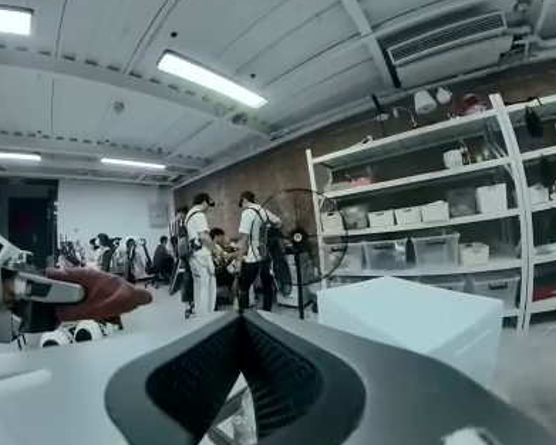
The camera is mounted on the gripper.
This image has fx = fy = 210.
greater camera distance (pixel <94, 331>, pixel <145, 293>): Pixel <94, 331>
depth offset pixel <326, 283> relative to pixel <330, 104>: -0.62 meters
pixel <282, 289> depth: 2.56 meters
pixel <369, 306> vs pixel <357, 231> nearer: Pixel <369, 306>
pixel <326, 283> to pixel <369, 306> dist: 2.00 meters
